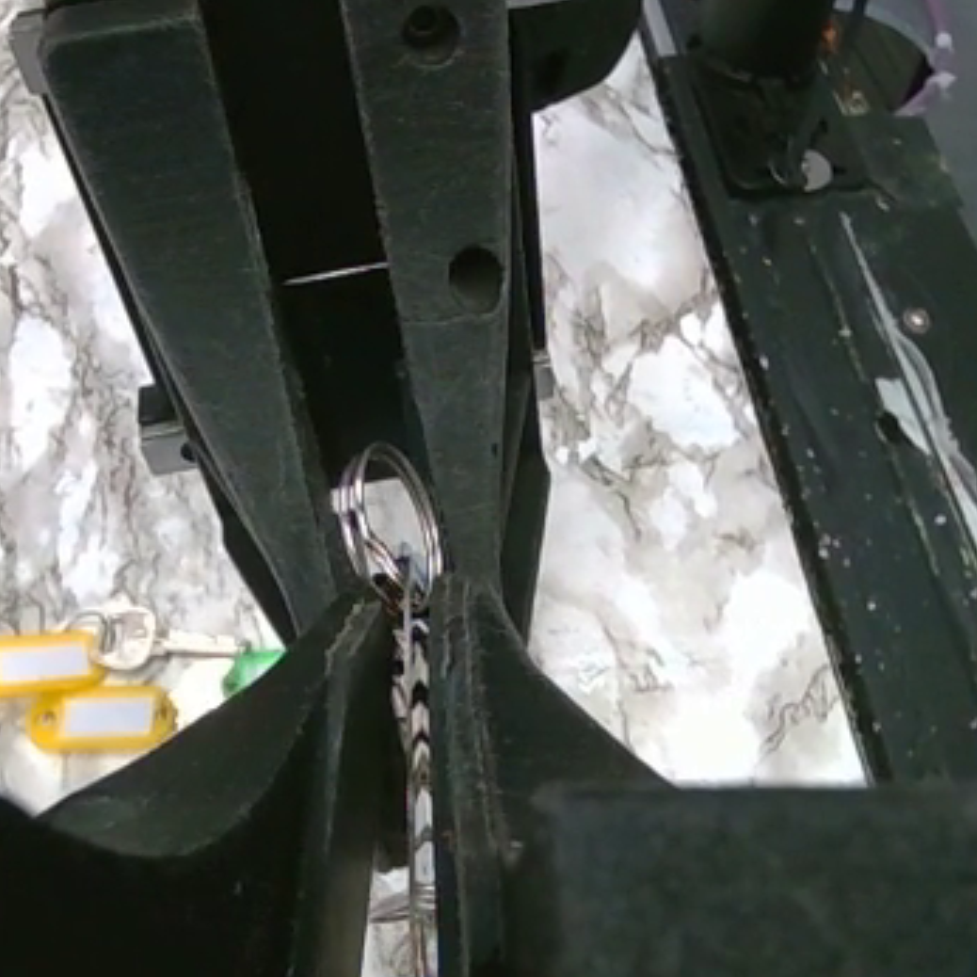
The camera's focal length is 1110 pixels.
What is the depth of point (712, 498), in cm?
43.1
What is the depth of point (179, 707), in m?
0.372
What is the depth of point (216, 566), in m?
0.402
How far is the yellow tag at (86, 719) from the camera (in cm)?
36.5
